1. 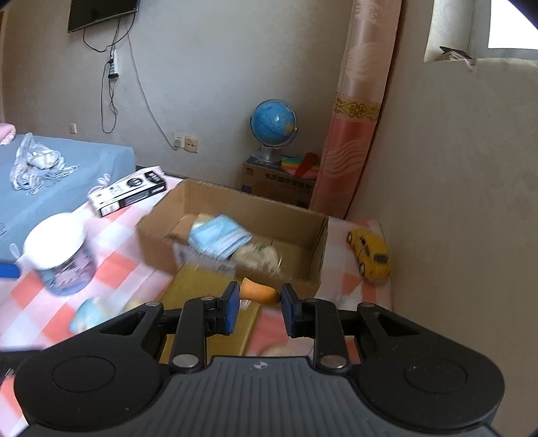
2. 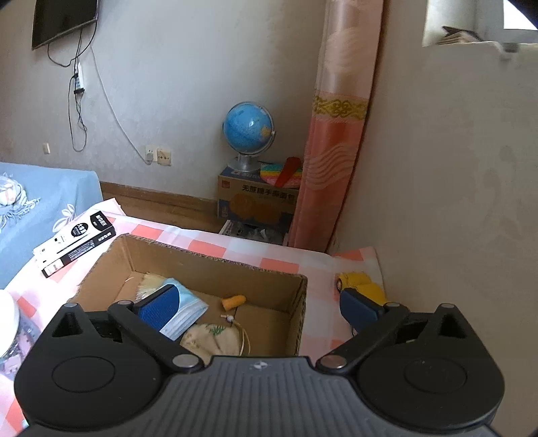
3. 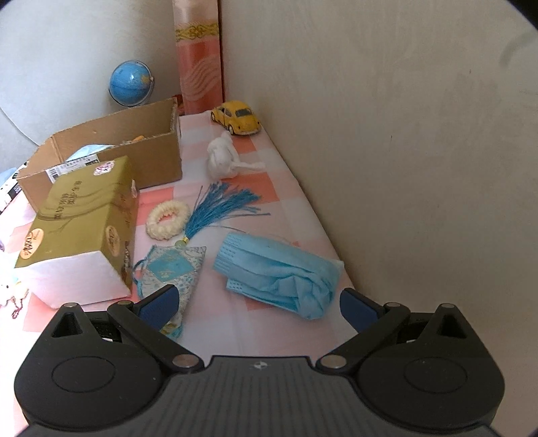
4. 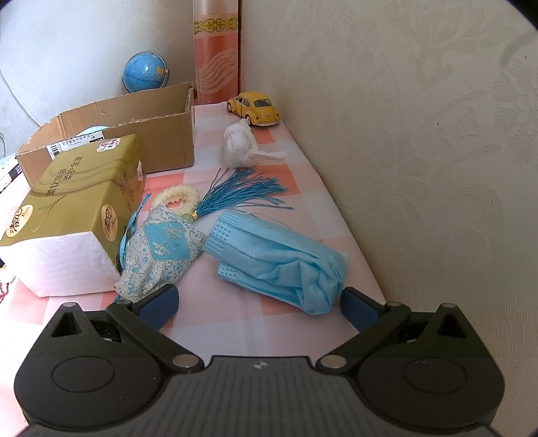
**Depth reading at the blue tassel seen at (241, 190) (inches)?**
8.9 inches

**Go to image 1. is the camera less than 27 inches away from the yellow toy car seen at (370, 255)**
yes

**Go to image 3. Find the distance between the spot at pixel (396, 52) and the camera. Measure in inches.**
3.9 inches

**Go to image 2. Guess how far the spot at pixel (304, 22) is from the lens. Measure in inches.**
29.2 inches

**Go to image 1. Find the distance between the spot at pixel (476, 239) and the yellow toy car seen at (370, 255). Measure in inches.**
7.3 inches

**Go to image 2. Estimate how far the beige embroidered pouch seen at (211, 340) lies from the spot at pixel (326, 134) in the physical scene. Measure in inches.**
23.0 inches

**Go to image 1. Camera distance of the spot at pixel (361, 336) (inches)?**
3.0 inches

